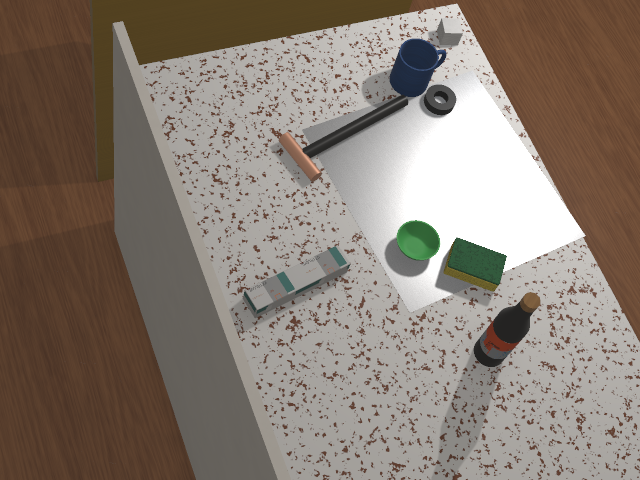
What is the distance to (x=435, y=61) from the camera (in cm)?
213.4

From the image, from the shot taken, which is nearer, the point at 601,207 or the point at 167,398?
the point at 167,398

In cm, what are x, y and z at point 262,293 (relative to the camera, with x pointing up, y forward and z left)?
(-9.7, 185.8, 10.4)

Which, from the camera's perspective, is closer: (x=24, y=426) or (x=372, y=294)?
(x=372, y=294)

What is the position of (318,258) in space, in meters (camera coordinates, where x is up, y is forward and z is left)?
(-0.034, 1.911, 0.003)

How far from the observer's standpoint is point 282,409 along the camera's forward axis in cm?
180.0

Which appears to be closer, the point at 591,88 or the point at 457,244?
the point at 457,244

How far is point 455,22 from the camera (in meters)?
2.242

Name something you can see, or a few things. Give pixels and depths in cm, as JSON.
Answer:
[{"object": "bowl", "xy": [418, 240], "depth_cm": 200.6}, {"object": "hammer", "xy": [336, 137], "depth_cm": 206.4}]

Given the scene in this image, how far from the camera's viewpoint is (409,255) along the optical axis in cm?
195.8

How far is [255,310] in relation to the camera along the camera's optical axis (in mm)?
1850

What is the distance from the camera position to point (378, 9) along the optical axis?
2534mm

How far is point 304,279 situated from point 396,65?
1.752 feet

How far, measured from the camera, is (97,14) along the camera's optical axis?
7.129 ft

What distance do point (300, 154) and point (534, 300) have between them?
56.9cm

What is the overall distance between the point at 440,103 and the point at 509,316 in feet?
1.882

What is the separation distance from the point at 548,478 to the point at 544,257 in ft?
1.469

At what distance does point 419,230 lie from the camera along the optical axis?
6.590 ft
